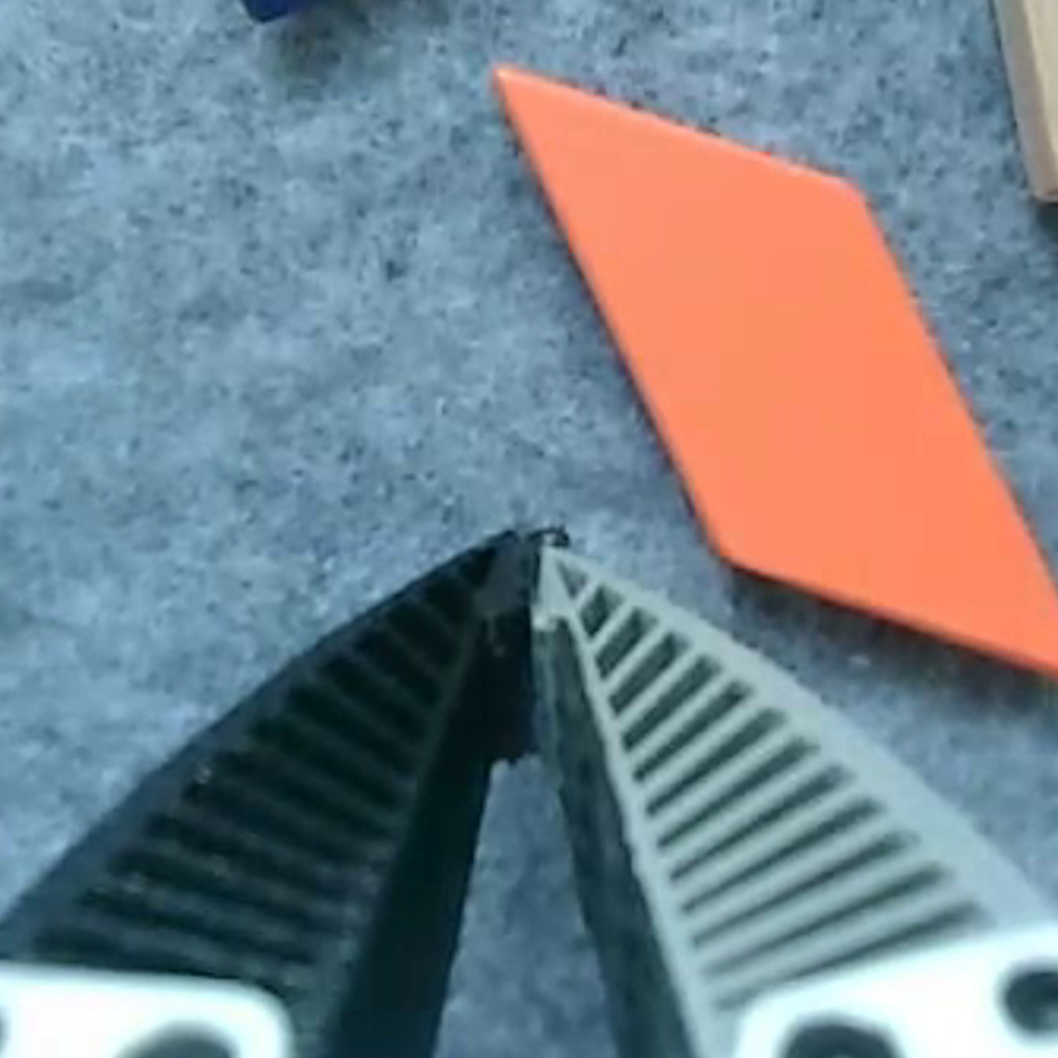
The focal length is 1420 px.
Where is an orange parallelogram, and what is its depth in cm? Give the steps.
Location: (797, 386)
Edge pixels: (665, 441), (917, 316)
Size in the image = √((917 − 665)² + (441 − 316)²) = 281 px
Real size ≈ 2.4 cm
Distance from the camera = focal length × real size / size in the image = 1420 × 2.4 / 281 = 12.1 cm
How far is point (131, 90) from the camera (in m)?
0.135
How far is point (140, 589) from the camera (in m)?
0.134
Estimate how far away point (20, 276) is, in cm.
13.5
